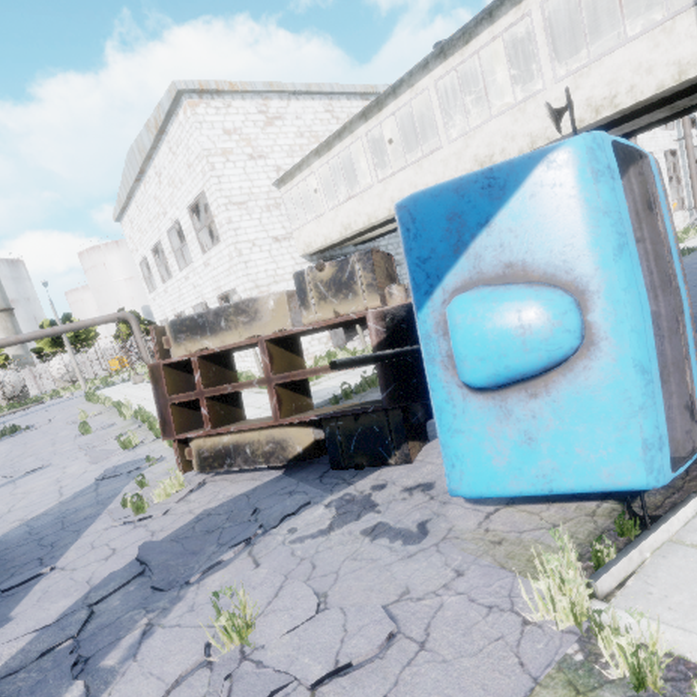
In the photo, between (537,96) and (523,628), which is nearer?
(523,628)

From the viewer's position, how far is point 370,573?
177 inches

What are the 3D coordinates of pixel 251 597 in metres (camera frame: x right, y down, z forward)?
(-0.91, 2.40, 4.68)

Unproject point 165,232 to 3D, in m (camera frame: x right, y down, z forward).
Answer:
(-9.28, -5.99, 26.39)

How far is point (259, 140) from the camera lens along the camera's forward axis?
2005cm

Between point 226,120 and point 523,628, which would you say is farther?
point 226,120

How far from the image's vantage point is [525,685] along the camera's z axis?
9.20 feet

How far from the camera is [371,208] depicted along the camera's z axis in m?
15.7

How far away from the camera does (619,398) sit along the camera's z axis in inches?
136

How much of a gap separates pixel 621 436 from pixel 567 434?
39cm

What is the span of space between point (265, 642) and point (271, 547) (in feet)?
5.37

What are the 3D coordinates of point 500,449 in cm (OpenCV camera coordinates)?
(129, 85, 387)

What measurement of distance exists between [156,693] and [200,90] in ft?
64.6

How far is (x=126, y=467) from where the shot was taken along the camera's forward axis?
38.5 feet

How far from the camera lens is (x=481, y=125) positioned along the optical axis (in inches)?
445

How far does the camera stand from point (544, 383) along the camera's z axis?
3.68 meters

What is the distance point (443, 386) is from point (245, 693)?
2.74 metres

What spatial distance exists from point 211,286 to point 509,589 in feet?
69.9

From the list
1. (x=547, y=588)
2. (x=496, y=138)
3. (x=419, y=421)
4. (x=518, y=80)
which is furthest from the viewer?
(x=518, y=80)

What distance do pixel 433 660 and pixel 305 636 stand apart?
1.16 meters

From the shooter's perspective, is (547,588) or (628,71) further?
(628,71)

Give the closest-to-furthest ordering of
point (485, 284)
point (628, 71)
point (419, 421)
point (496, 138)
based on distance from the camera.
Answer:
point (485, 284), point (419, 421), point (628, 71), point (496, 138)

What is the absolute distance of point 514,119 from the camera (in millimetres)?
10502
